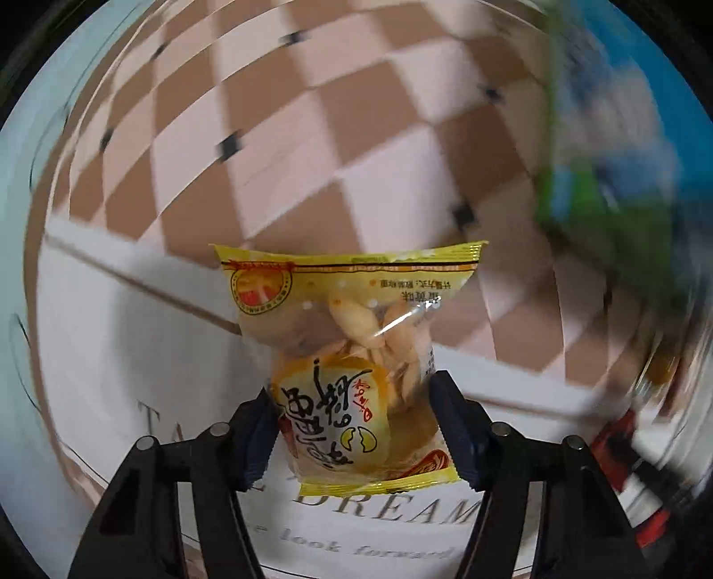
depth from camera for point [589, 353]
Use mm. approx. 120 millimeters
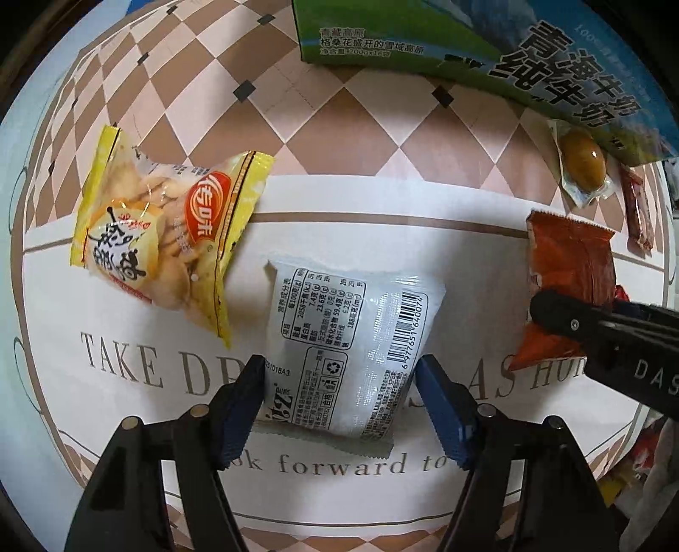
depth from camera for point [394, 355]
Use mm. approx. 111 millimeters
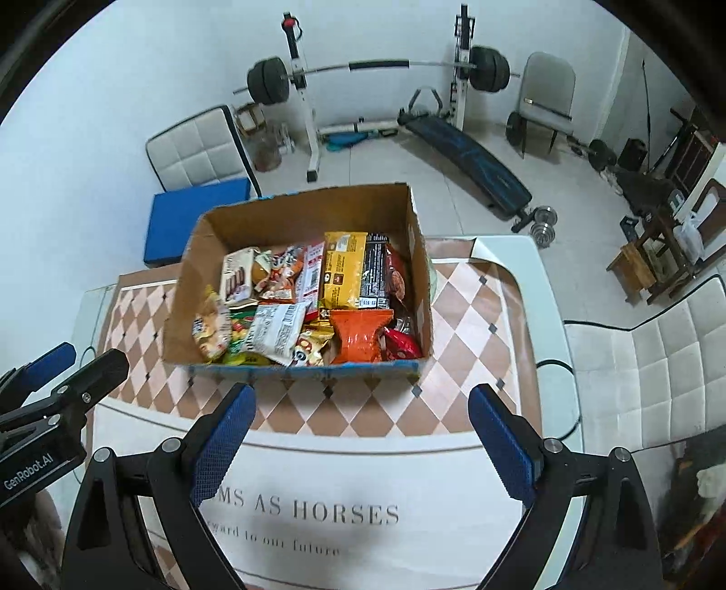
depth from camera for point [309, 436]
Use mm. approx. 342 millimeters
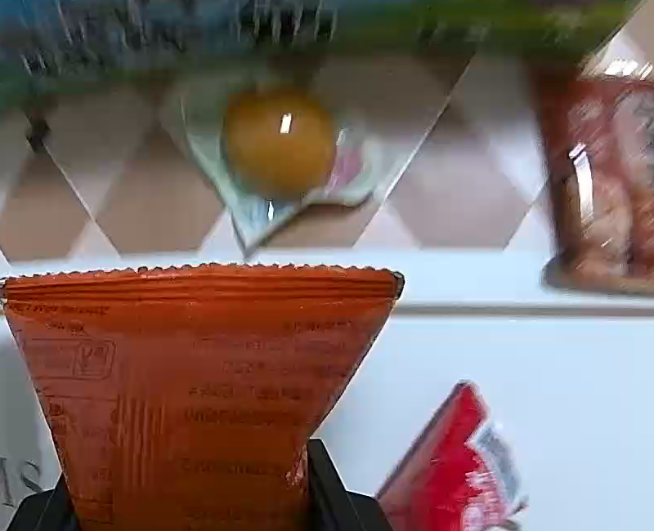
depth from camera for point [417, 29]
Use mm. approx. 171 millimeters
